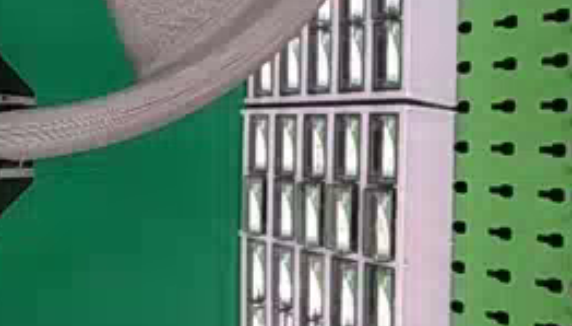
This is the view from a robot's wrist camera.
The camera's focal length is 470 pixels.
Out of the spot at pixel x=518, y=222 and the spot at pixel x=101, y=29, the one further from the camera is the spot at pixel x=518, y=222.
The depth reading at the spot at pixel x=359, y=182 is 526 millimetres.
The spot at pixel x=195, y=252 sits 574 millimetres from the camera.
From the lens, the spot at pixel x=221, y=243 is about 610 millimetres away.
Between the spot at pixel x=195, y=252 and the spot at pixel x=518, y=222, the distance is 379 millimetres.
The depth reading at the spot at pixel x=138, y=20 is 145 millimetres.
